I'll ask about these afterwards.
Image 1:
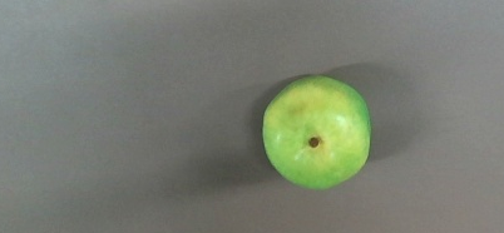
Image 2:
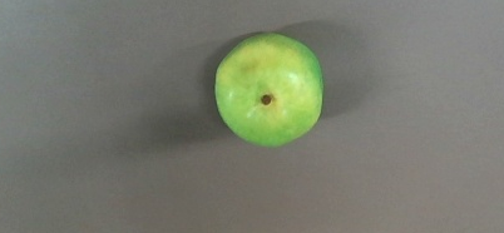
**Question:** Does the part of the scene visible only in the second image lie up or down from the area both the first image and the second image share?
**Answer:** down

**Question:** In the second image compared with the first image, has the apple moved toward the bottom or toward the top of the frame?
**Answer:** toward the top

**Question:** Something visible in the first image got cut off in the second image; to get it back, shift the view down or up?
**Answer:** up

